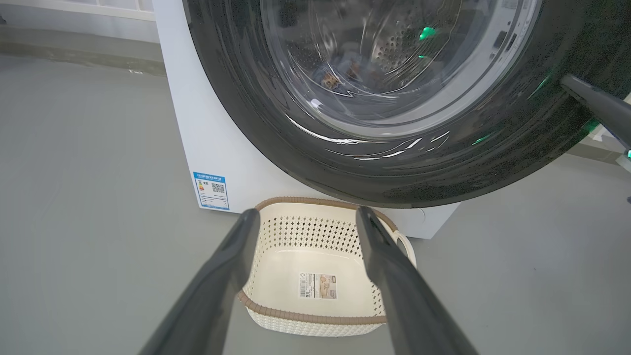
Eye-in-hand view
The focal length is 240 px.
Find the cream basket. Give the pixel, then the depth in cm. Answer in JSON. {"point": [310, 318], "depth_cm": 30.7}
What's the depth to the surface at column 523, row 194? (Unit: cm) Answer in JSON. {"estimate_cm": 87.3}
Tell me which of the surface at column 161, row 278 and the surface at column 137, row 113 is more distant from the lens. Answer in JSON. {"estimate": "surface at column 137, row 113"}
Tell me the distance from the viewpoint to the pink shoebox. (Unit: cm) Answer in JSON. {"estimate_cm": null}
